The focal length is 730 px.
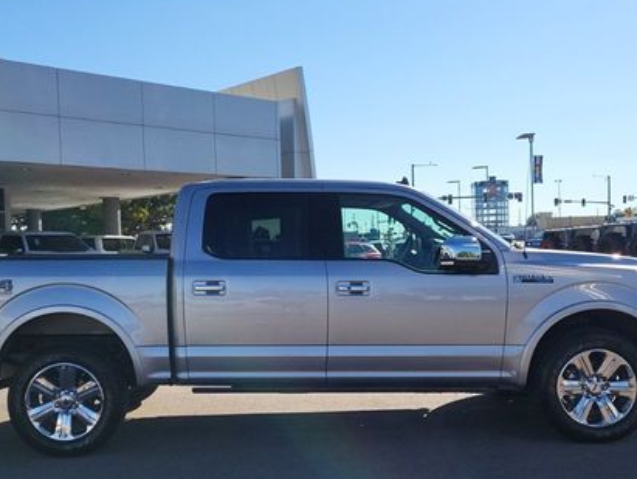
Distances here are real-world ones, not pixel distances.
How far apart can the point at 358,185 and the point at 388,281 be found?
2.73 ft

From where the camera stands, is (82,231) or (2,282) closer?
(2,282)

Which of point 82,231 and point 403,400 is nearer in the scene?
point 403,400

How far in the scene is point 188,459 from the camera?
5425 mm

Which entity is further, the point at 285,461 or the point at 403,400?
the point at 403,400

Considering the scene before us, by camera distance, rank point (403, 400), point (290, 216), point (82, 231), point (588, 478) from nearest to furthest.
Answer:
point (588, 478) → point (290, 216) → point (403, 400) → point (82, 231)

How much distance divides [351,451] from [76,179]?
22.9m

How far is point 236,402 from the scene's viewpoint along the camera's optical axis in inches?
293

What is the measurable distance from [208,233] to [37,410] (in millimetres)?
1871

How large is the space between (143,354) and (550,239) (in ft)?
96.1

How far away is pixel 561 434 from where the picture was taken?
18.9ft

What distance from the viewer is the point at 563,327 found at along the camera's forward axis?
5.82 m

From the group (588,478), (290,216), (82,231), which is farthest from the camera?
(82,231)

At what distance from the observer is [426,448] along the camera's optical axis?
5.64 metres

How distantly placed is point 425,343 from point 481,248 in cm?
83

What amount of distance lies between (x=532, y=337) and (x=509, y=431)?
3.22ft

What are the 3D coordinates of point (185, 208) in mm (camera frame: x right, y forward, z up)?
(-1052, 5776, 243)

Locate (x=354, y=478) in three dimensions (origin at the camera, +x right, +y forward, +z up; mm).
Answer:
(242, 4922, -1621)

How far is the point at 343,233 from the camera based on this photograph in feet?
18.9

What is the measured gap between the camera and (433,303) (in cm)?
559

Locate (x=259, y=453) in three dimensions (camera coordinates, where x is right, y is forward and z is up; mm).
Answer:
(-452, 5543, -1640)

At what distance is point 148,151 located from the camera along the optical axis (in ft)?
77.0

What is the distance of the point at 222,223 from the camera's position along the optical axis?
5.77 metres
